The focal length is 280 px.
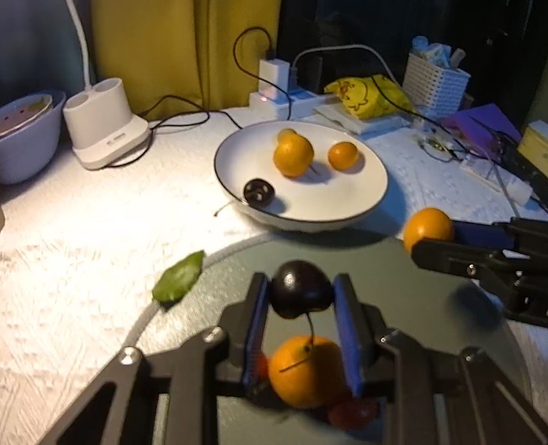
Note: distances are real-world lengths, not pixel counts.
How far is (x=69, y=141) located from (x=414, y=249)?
1.469 feet

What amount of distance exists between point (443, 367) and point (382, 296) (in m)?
0.14

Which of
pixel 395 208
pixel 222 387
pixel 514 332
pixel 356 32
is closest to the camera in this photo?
pixel 222 387

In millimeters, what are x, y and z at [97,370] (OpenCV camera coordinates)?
(-120, 99, 143)

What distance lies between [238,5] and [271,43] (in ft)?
0.26

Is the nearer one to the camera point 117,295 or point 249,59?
point 117,295

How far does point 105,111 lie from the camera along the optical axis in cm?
29.4

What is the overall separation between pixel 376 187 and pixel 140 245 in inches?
9.00

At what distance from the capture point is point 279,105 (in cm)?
38.4

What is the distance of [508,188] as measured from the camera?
0.30 meters

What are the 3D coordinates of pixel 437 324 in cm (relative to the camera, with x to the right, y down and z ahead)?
(12.5, 8.1, 18.3)

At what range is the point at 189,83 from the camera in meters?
0.37

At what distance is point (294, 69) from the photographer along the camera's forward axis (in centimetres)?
40.5

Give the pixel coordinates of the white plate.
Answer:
[347,209]

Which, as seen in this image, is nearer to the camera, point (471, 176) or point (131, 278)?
point (131, 278)

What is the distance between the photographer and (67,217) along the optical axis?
9.17 inches

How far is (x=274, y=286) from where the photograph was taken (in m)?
0.12

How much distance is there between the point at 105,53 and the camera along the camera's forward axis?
0.918 ft

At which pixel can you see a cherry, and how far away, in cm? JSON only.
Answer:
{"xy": [301, 288], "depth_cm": 11.1}
